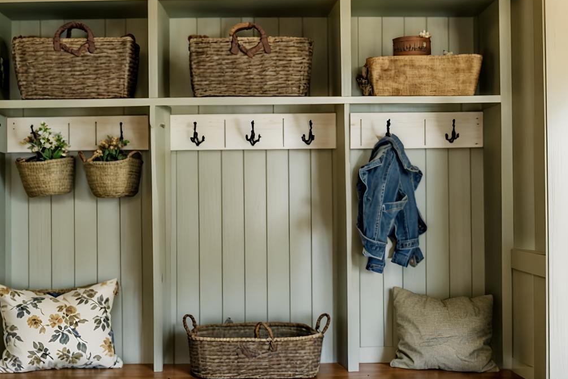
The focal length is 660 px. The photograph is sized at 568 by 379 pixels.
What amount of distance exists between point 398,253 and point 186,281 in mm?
951

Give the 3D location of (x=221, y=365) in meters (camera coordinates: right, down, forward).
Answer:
(-0.25, 0.70, 2.56)

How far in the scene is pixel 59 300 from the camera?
268 centimetres

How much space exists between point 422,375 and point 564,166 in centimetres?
99

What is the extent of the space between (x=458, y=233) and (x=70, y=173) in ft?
5.69

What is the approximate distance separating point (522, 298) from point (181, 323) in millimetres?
1460

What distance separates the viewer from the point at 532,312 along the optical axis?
2578mm

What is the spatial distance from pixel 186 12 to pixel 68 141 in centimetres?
76

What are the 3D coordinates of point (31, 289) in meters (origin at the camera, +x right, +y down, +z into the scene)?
(-1.13, 0.45, 2.89)

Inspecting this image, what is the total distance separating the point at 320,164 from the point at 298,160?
0.10 m

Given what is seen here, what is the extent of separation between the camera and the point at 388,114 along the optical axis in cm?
295

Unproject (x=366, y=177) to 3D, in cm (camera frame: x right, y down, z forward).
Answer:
(35, -5, 279)

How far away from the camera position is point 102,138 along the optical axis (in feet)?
9.48

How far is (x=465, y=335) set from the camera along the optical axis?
2726 millimetres

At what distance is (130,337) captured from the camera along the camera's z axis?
2898mm

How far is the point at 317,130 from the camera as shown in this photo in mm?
2945

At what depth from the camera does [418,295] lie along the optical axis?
2894 millimetres

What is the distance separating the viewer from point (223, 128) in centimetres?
292
